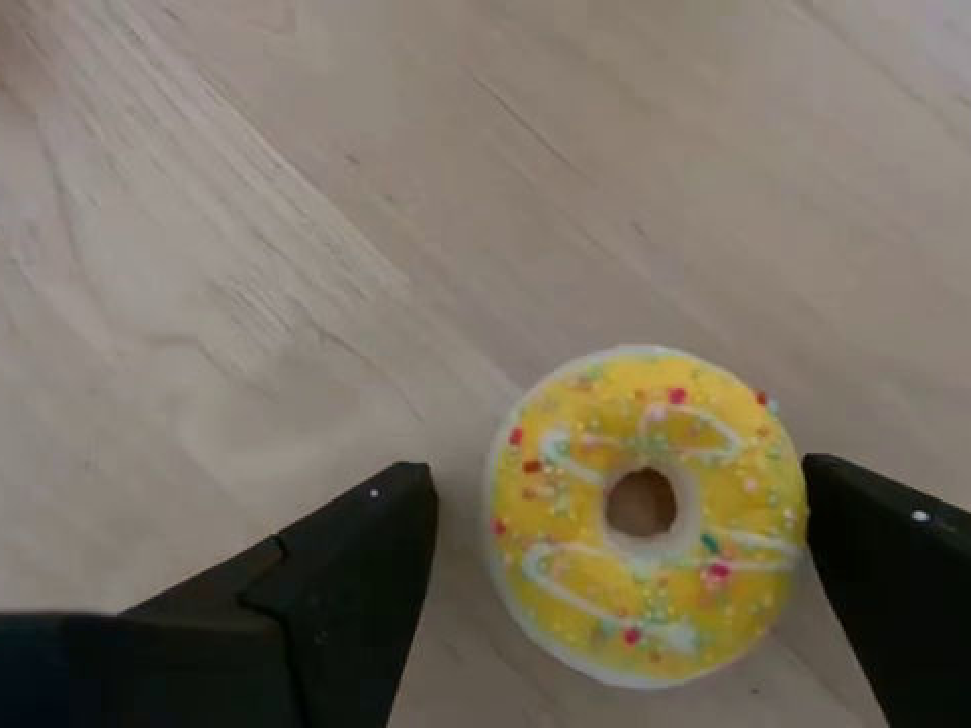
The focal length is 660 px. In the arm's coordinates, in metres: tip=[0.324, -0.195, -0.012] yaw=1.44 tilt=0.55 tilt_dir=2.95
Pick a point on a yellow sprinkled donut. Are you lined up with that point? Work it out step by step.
Yellow sprinkled donut: at (646, 504)
Where the gripper would land: (620, 478)
Offset right in the picture: about 0.002 m
Offset up in the picture: about -0.004 m
Picture right, in the arm's axes = (cos(yaw), sin(yaw)) = (cos(1.44), sin(1.44)) = (0.130, 0.991)
Picture up, in the arm's axes = (-sin(yaw), cos(yaw)) = (-0.991, 0.130)
Move = offset right * picture right + offset up * picture up = 0.002 * (0.130, 0.991) + (-0.004) * (-0.991, 0.130) = (0.004, 0.001) m
New position = tip + move = (0.324, -0.195) + (0.004, 0.001) = (0.328, -0.194) m
Length of the move = sqrt(0.004^2 + 0.001^2) = 0.004 m
Lined up (within 0.02 m)? 0.004 < 0.02, so yes
